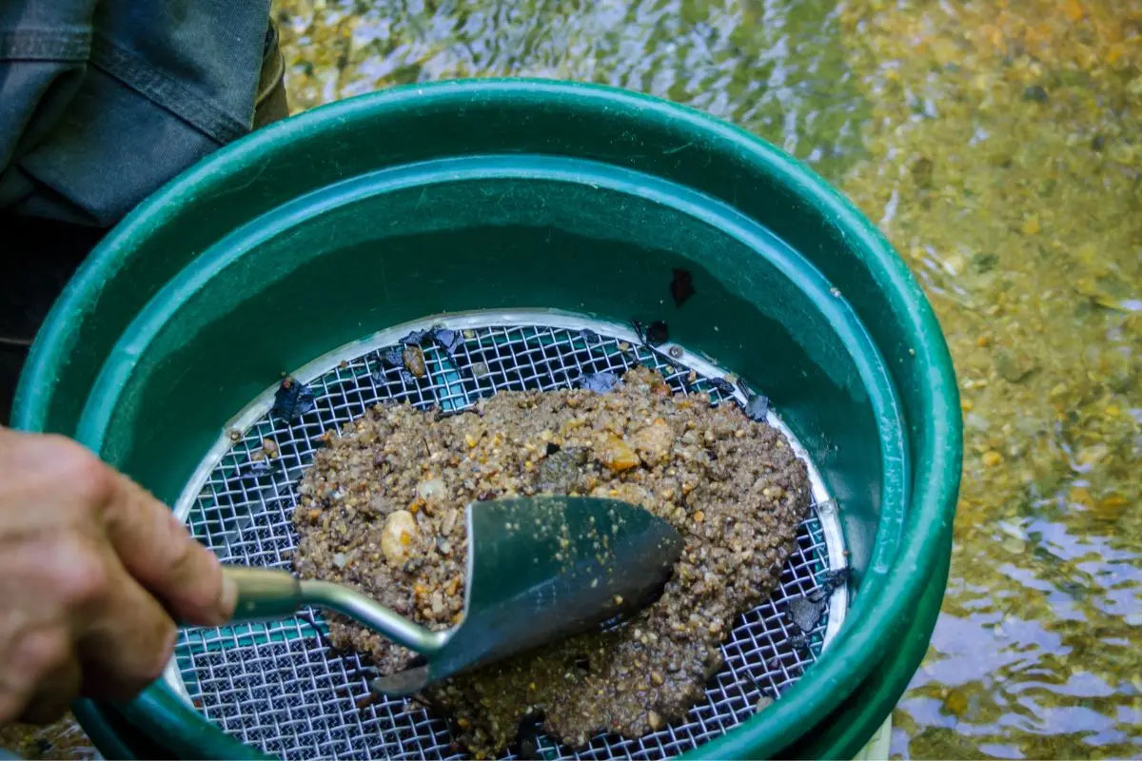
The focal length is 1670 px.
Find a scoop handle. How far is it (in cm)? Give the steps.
Pixel: (327, 596)
Edges: (223, 572), (446, 638)
Apparent size = √((446 - 223)² + (638 - 572)²) = 233 px
Physical size ≈ 8.2 cm
Depth = focal length × physical size / apparent size = 1670 × 8.2 / 233 = 58.8 cm
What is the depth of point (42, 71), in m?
0.635
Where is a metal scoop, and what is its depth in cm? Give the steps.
Pixel: (506, 582)
Edges: (235, 619), (680, 548)
Apparent size = √((680 - 235)² + (619 - 548)²) = 451 px
Physical size ≈ 16.8 cm
Depth = focal length × physical size / apparent size = 1670 × 16.8 / 451 = 62.2 cm
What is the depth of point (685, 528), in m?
0.693
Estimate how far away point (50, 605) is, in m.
0.493
